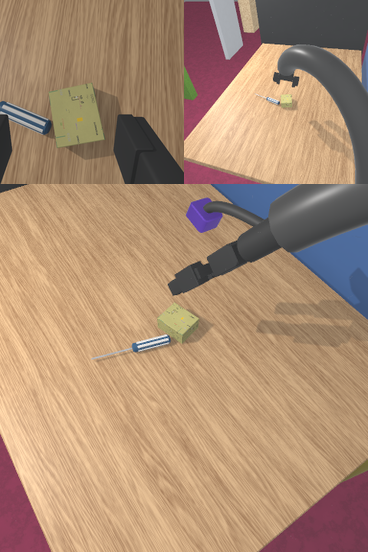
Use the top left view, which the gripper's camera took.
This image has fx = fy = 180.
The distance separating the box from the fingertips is 113 mm.
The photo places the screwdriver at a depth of 238 mm.
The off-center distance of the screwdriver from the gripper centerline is 57 mm to the left.
